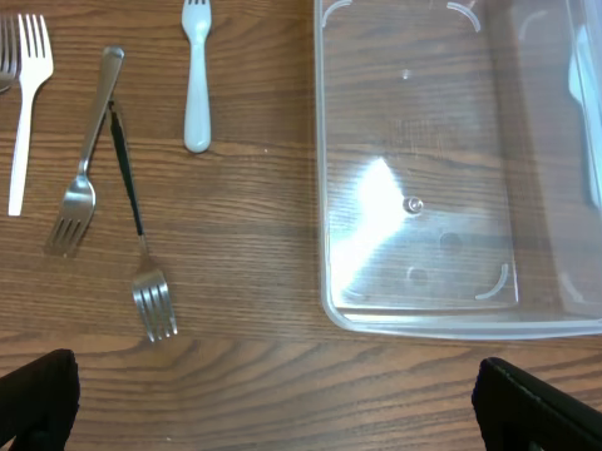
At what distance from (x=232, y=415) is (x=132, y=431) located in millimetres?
73

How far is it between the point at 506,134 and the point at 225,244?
261 mm

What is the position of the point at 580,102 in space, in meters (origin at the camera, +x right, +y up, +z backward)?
(0.250, 0.111, -0.377)

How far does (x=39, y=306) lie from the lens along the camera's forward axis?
0.30m

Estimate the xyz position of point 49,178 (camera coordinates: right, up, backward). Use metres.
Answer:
(-0.204, 0.038, -0.317)

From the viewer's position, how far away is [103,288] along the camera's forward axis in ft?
0.99

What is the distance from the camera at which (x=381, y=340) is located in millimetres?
316

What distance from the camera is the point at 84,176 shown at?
12.55 inches

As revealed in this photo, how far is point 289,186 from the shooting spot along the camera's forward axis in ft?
1.10

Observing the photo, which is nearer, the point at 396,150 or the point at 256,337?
the point at 256,337

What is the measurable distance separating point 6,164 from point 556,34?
500 mm

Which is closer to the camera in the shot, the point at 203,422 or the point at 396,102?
the point at 203,422

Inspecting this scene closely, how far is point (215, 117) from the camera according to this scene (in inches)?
13.47

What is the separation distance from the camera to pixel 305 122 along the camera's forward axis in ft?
1.15

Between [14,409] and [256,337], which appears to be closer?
[14,409]

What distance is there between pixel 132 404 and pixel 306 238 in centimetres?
17.9

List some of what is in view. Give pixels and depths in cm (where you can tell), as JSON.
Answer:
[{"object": "empty container", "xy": [478, 316]}, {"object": "dark-handled fork", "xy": [139, 238], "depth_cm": 31.4}]

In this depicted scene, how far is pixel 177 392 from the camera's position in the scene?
29.3cm
